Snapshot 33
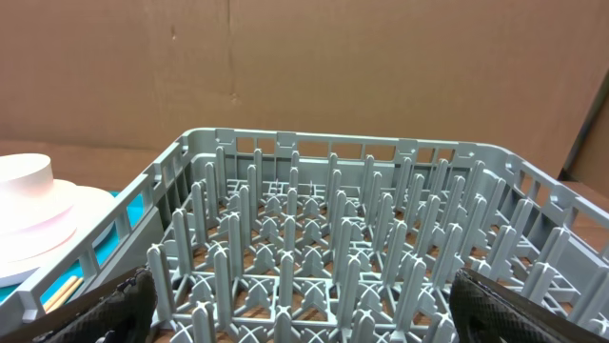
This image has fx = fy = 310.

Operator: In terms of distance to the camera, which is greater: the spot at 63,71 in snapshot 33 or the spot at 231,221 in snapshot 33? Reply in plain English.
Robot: Of the pair the spot at 63,71 in snapshot 33 and the spot at 231,221 in snapshot 33, the one farther out is the spot at 63,71 in snapshot 33.
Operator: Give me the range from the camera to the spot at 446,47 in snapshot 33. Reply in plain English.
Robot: Seen from the camera, the spot at 446,47 in snapshot 33 lies at a depth of 0.518 m.
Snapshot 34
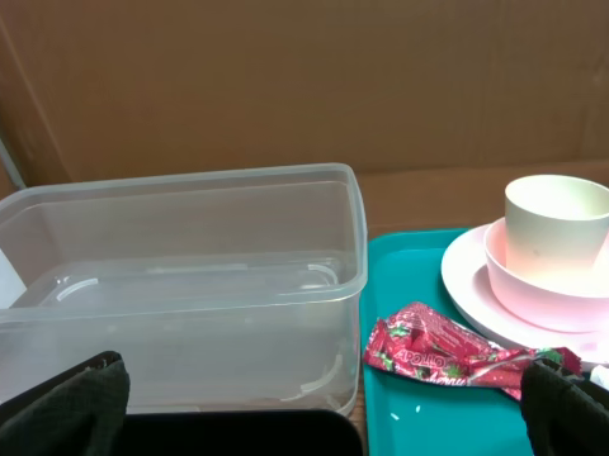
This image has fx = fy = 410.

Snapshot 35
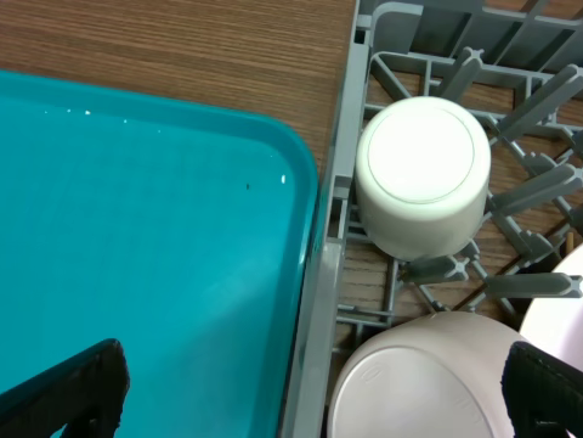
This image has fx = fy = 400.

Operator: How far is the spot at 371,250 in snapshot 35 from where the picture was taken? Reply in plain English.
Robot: The estimated depth of the spot at 371,250 in snapshot 35 from the camera is 0.258 m.
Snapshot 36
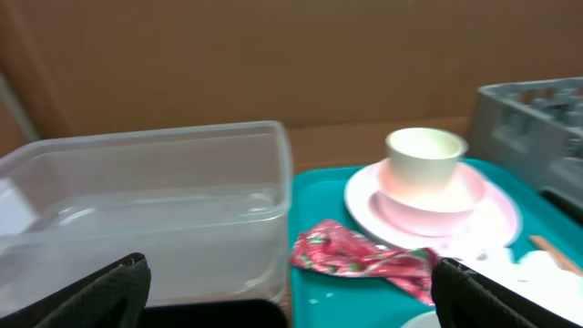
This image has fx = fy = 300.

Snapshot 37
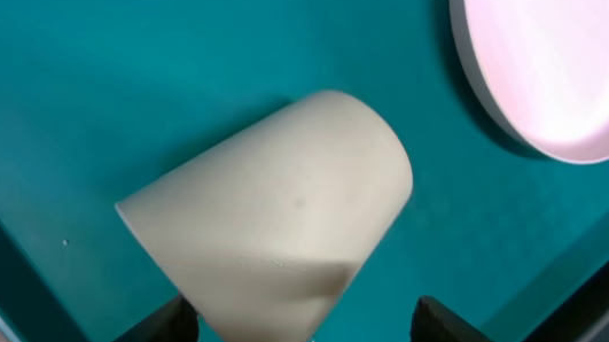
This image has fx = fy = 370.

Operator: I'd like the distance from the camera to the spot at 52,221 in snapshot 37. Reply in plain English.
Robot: The camera depth at the spot at 52,221 in snapshot 37 is 0.143 m.
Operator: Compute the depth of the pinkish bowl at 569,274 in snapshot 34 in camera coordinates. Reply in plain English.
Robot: In camera coordinates, the pinkish bowl at 569,274 in snapshot 34 has a depth of 0.290 m.
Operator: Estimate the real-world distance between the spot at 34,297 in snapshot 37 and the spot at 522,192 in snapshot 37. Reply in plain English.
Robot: The straight-line distance between the spot at 34,297 in snapshot 37 and the spot at 522,192 in snapshot 37 is 0.255 m.
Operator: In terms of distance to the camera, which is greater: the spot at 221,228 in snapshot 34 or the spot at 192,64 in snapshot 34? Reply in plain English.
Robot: Of the two, the spot at 221,228 in snapshot 34 and the spot at 192,64 in snapshot 34, the farther is the spot at 192,64 in snapshot 34.
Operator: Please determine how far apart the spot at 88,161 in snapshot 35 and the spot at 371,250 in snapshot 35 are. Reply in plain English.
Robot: Between the spot at 88,161 in snapshot 35 and the spot at 371,250 in snapshot 35, the distance is 0.206 m.
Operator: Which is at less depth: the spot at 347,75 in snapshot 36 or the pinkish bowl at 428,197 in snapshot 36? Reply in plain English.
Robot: Comparing the spot at 347,75 in snapshot 36 and the pinkish bowl at 428,197 in snapshot 36, the smaller distance from the camera belongs to the pinkish bowl at 428,197 in snapshot 36.
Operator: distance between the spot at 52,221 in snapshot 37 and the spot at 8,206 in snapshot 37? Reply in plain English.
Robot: The spot at 52,221 in snapshot 37 and the spot at 8,206 in snapshot 37 are 0.015 m apart.
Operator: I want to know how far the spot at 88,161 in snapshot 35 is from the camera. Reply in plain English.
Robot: Seen from the camera, the spot at 88,161 in snapshot 35 lies at a depth of 0.284 m.
